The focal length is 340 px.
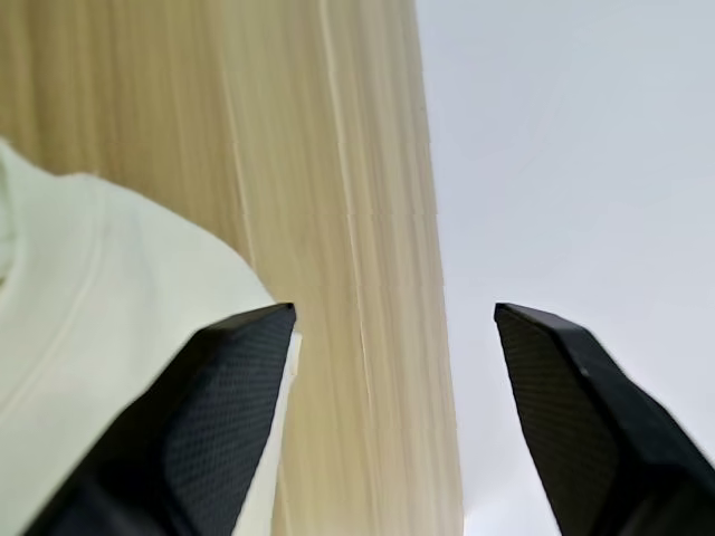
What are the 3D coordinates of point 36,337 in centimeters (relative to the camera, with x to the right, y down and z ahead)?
(-12.4, 2.0, 12.8)

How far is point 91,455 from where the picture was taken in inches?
2.14

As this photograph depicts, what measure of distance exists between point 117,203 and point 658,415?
187mm

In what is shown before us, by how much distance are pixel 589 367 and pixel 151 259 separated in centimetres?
17.1

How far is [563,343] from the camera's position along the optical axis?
0.066 m

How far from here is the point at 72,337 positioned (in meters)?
0.136

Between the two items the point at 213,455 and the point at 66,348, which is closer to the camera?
the point at 213,455

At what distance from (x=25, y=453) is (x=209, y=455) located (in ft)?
0.399

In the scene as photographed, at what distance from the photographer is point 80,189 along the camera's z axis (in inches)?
5.41

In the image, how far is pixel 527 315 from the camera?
82 millimetres

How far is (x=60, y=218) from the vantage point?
133 millimetres

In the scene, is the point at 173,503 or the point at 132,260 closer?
the point at 173,503

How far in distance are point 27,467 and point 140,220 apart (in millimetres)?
106

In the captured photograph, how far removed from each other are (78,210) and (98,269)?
2.5cm

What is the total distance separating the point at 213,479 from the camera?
0.065 metres

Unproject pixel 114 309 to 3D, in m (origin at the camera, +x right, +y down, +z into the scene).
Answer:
(-0.107, 0.010, 0.147)

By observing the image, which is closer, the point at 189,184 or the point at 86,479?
the point at 86,479

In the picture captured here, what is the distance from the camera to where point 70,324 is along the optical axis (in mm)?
135

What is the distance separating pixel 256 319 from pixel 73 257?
109 millimetres

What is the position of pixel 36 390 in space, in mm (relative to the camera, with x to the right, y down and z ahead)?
(-125, 40, 129)

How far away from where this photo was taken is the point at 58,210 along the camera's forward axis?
0.132 m
